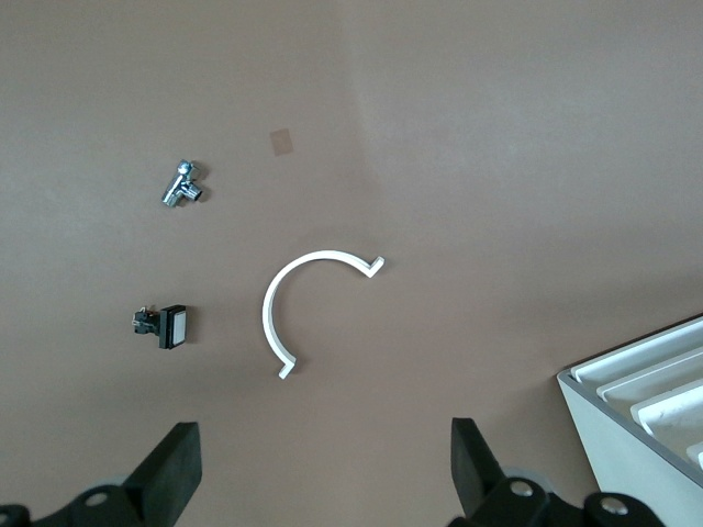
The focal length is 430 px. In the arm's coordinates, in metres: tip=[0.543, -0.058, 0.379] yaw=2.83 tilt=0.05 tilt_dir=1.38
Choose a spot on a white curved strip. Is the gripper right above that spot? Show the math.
White curved strip: pixel (369, 269)
Going straight down, the gripper lands at: (345, 274)
Gap right in the picture: about 0.031 m
Gap up in the picture: about 0.007 m
Picture right, in the arm's axes = (cos(yaw), sin(yaw)) = (cos(2.83), sin(2.83)) = (-0.952, 0.307)
Picture up, in the arm's axes = (-sin(yaw), cos(yaw)) = (-0.307, -0.952)
Move = gap right * picture right + gap up * picture up = 0.031 * (-0.952, 0.307) + 0.007 * (-0.307, -0.952) = (-0.032, 0.003) m
New position = tip + move = (0.543, -0.058) + (-0.032, 0.003) = (0.511, -0.055) m
Distance to move = sqrt((-0.032)^2 + 0.003^2) = 0.032 m
Lined up (within 0.02 m)? 0.032 >= 0.02, so no
